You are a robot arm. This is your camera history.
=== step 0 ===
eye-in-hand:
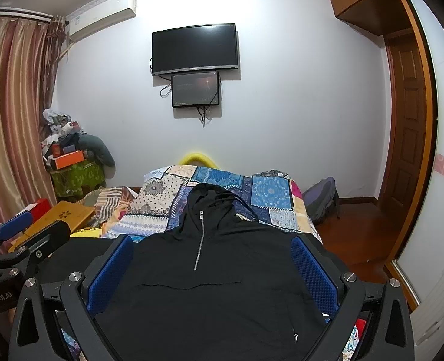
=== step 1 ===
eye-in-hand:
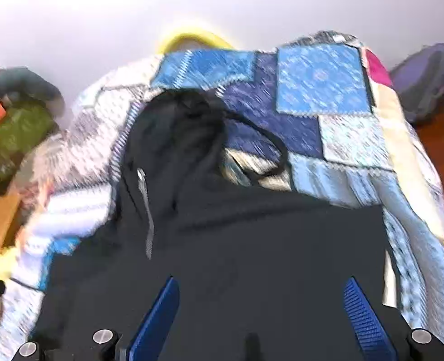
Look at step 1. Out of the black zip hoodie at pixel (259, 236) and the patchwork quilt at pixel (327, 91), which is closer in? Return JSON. {"estimate": "black zip hoodie"}
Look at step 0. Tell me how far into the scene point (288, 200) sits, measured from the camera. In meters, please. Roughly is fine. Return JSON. {"estimate_m": 0.8}
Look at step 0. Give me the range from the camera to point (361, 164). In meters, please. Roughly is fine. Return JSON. {"estimate_m": 1.6}
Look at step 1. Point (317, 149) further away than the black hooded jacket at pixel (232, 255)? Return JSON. {"estimate": true}
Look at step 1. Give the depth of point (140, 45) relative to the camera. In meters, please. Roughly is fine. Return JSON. {"estimate_m": 1.3}
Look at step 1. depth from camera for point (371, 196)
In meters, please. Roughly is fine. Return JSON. {"estimate_m": 0.4}
